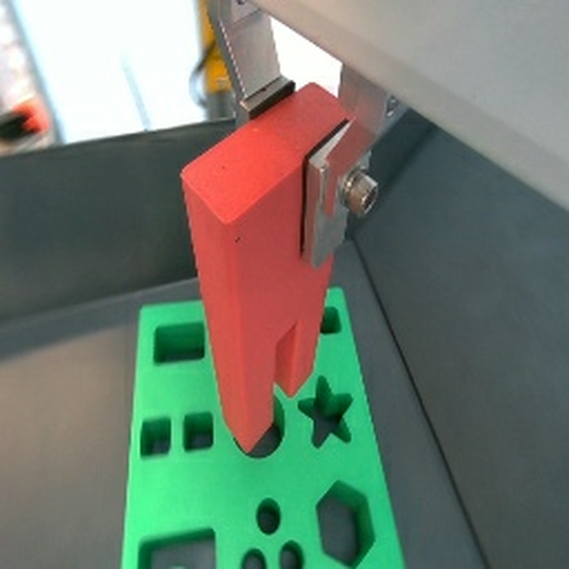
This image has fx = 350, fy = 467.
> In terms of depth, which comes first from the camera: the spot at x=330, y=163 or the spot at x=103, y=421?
the spot at x=330, y=163
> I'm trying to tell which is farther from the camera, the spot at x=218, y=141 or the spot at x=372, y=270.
the spot at x=372, y=270
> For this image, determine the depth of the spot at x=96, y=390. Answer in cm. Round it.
38 cm
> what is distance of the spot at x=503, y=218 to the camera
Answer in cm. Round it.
38 cm
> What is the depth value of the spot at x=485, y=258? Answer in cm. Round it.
38 cm
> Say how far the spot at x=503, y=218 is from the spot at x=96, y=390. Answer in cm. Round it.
47 cm
